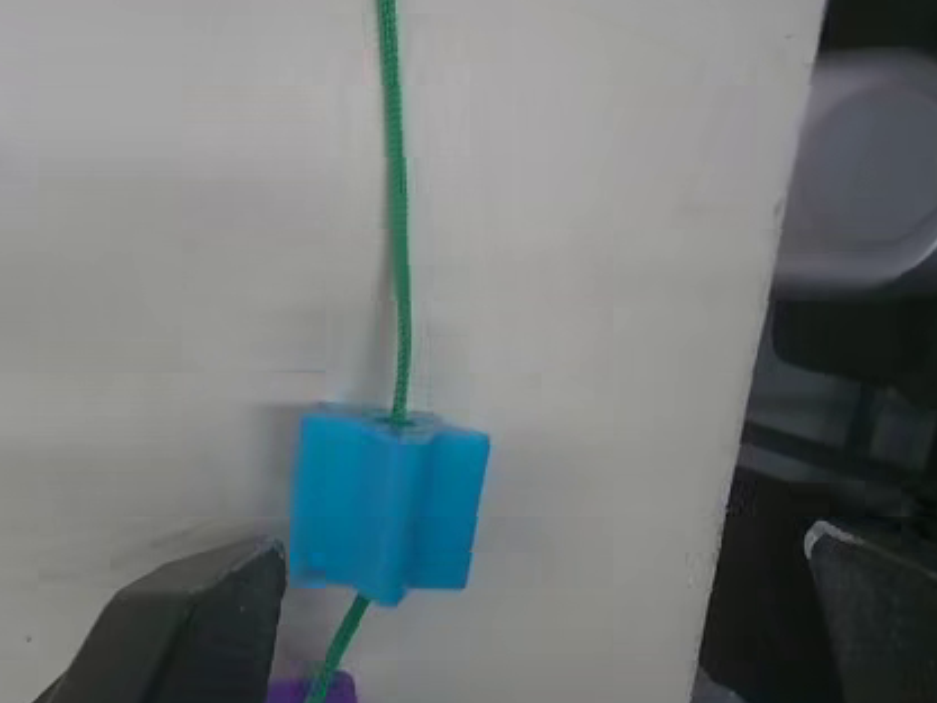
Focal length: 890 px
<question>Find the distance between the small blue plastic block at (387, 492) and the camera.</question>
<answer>11.4 cm</answer>
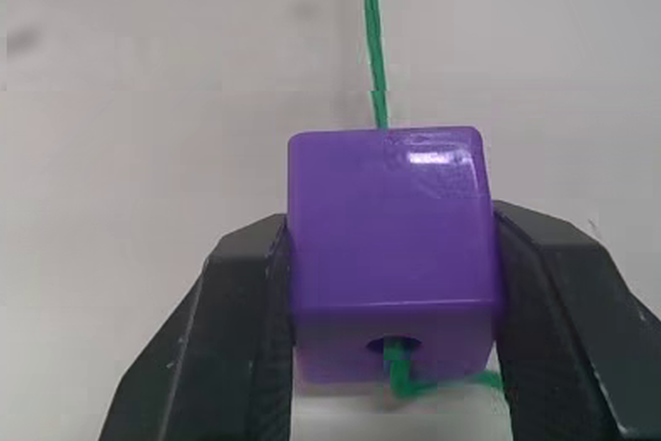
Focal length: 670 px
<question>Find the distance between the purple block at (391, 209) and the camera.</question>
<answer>9.0 cm</answer>
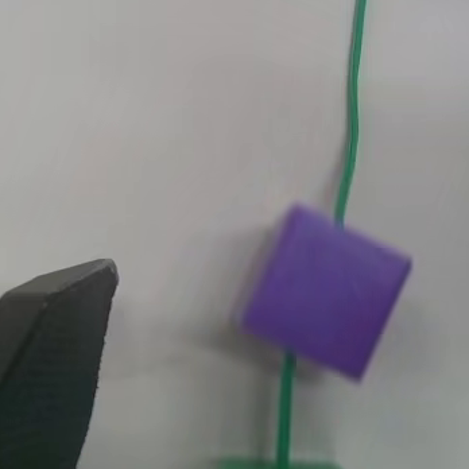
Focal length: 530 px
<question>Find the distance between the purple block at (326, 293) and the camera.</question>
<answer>9.7 cm</answer>
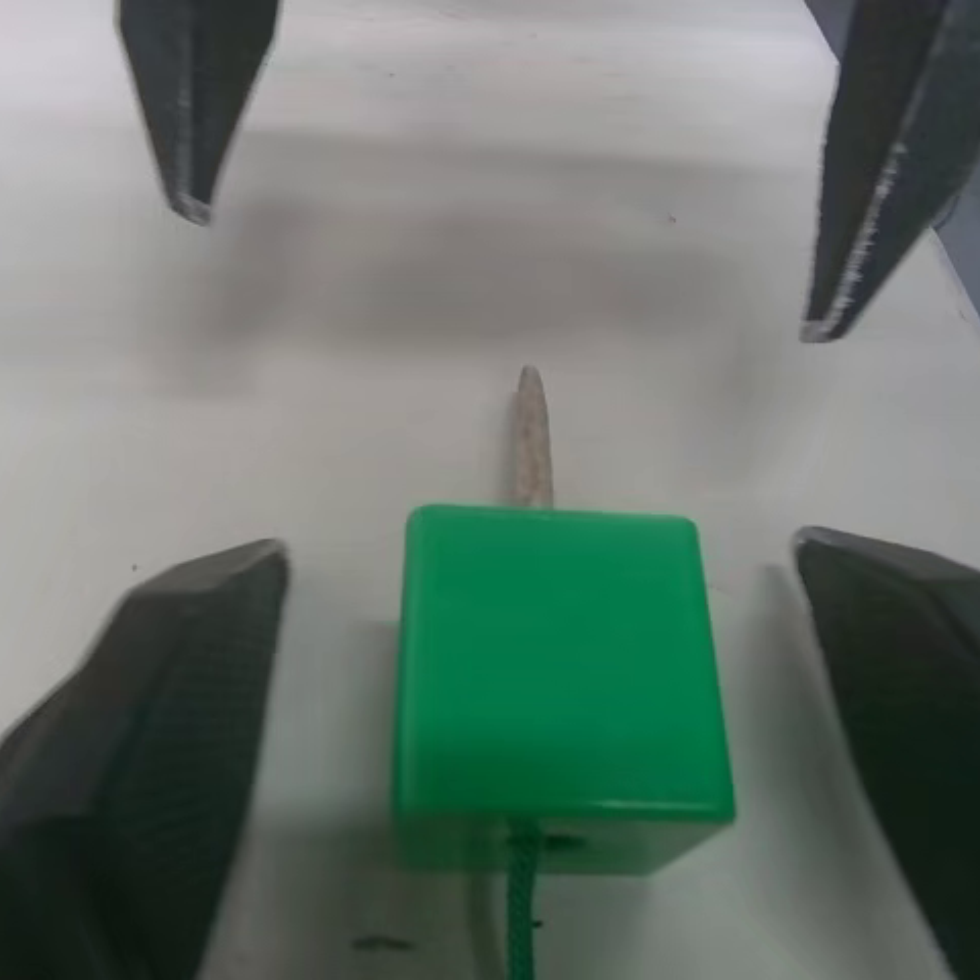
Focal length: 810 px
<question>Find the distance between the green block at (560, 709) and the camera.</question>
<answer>7.1 cm</answer>
